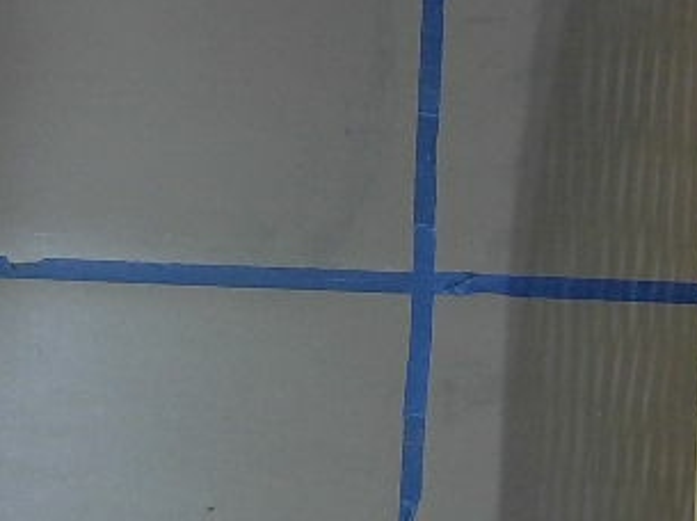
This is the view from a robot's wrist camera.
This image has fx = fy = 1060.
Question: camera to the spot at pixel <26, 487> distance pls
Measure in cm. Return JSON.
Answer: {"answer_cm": 48.8}

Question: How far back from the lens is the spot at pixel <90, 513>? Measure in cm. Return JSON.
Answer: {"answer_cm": 49.0}

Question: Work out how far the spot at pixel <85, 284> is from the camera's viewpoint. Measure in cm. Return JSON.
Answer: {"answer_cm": 48.2}

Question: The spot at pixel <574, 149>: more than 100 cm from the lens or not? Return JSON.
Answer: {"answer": false}

